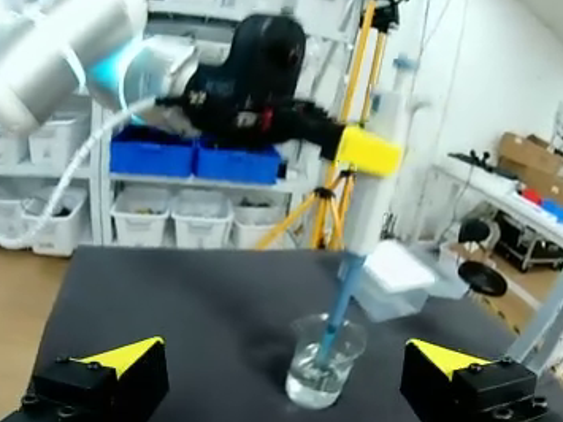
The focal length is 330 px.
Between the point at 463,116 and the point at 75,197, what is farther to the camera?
the point at 463,116

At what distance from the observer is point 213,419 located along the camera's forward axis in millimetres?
265

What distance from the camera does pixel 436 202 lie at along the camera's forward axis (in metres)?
2.76

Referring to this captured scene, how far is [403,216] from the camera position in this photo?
2.79m

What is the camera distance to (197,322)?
0.39 meters

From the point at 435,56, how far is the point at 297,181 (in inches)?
64.53

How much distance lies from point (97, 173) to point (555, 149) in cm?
469.4

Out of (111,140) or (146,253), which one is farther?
(111,140)

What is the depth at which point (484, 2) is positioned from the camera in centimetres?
219.4

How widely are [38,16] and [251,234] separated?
1.67 metres

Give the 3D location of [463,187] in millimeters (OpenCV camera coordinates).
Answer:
(1276, -174, 2100)

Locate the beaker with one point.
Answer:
[322, 362]

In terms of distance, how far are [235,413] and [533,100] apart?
13.211 ft

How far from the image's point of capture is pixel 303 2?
56.64 inches

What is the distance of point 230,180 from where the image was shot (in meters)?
1.65

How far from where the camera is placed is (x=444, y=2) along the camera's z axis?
2110mm

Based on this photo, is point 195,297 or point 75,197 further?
point 75,197

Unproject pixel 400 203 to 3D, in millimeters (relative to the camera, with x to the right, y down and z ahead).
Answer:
(1012, -68, 2732)
